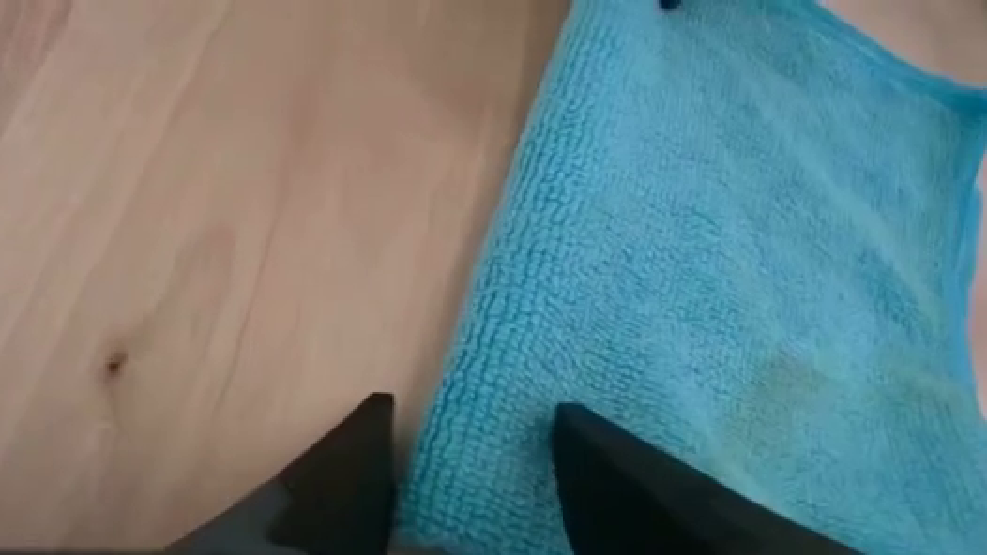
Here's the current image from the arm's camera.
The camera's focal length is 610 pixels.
In order to align with the teal-blue microfiber towel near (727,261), should the arm translate left or right?

right

How far ahead of the fingertips is the teal-blue microfiber towel, measured along the gripper's pointing direction, in centimeters? Just the number.

3.8

